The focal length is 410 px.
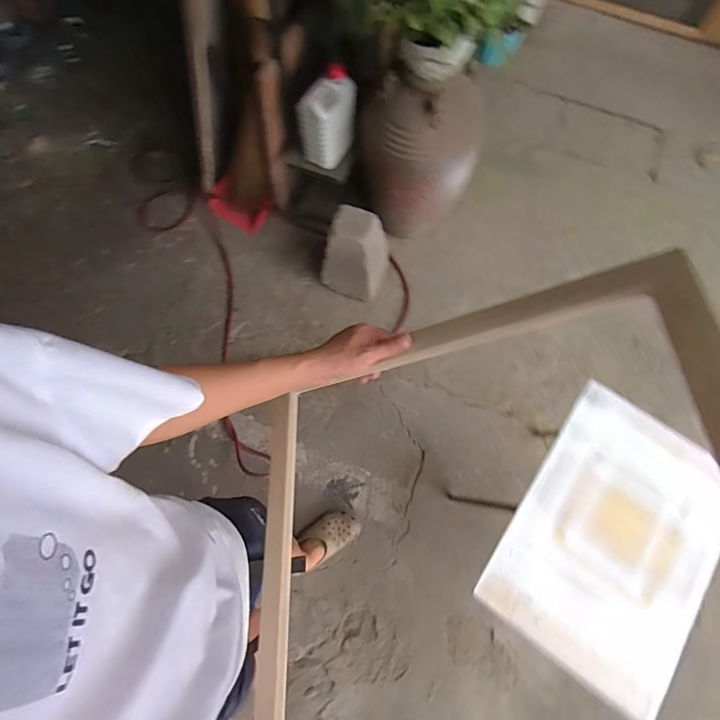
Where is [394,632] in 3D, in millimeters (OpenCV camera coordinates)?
(103, 809, 1218)

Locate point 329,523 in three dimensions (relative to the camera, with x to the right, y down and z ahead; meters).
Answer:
(-0.095, 0.507, 1.269)

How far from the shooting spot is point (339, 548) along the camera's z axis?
4.061ft

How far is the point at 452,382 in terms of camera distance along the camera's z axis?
1.455 metres

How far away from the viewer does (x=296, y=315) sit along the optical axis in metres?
1.538

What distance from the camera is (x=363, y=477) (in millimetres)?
1347

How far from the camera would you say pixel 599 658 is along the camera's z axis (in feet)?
2.701

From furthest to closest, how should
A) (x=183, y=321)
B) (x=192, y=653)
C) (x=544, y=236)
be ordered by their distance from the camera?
(x=544, y=236)
(x=183, y=321)
(x=192, y=653)

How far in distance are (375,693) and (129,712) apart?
1137mm

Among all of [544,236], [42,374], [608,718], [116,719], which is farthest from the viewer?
[544,236]

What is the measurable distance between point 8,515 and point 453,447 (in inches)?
49.88

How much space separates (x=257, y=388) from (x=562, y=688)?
1.324 meters

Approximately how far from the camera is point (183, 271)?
5.192ft

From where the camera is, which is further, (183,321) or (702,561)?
(183,321)

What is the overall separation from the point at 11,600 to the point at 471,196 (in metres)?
1.710

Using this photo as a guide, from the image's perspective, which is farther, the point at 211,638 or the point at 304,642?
the point at 304,642

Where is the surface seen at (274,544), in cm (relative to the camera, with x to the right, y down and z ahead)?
(-11.7, 25.2, 56.0)

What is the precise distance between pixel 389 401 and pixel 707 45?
2115 millimetres

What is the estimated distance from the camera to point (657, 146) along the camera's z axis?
69.58 inches

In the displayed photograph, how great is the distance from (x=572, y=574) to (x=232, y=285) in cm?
138.5

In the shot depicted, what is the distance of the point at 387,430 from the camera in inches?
54.98

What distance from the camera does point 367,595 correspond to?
1.244m
